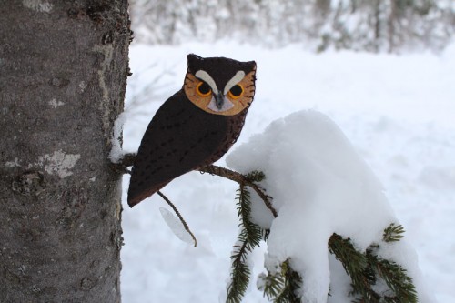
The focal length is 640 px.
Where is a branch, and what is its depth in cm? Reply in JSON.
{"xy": [212, 171], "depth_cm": 49.8}
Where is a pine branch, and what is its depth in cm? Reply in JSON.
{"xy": [243, 247], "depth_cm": 50.5}
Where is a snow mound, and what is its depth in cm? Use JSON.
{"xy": [318, 199], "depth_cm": 46.6}
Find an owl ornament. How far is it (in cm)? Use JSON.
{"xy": [194, 123], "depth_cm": 47.4}
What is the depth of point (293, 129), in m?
0.510
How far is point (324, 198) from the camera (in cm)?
46.9
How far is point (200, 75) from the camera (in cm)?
46.5
